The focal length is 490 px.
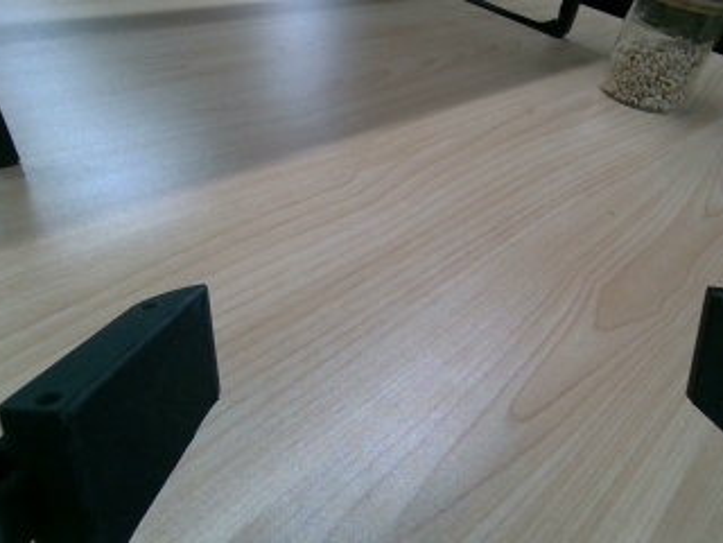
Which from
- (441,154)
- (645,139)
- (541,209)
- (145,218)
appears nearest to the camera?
(145,218)

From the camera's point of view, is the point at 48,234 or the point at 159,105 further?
the point at 159,105

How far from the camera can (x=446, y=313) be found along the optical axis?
0.715 ft

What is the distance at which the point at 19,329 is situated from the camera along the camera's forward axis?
0.195 metres

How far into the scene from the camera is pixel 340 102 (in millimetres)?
363

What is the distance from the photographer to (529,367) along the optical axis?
19.8 cm

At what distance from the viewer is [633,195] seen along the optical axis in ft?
1.011

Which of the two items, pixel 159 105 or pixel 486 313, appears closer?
pixel 486 313

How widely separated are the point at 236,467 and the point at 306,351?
51mm

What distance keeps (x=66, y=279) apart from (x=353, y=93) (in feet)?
0.796

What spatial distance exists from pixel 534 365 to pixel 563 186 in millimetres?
156

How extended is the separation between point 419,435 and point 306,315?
0.231 ft

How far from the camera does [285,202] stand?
0.269 m

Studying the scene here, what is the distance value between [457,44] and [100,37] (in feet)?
1.043

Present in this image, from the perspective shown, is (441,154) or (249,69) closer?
(441,154)

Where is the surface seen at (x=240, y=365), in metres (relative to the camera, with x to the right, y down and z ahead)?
(-0.045, 0.035, 0.190)

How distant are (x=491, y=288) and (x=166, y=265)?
14.9cm

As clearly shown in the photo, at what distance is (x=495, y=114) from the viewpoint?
37.9cm

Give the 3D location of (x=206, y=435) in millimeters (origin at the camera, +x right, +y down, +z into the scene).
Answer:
(-51, 54, 167)

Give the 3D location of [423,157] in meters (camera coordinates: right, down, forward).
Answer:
(0.041, -0.074, 0.318)

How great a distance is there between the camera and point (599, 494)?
15.9cm

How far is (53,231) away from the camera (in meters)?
0.236

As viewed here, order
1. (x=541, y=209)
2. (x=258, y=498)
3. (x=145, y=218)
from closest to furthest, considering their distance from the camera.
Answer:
(x=258, y=498) < (x=145, y=218) < (x=541, y=209)
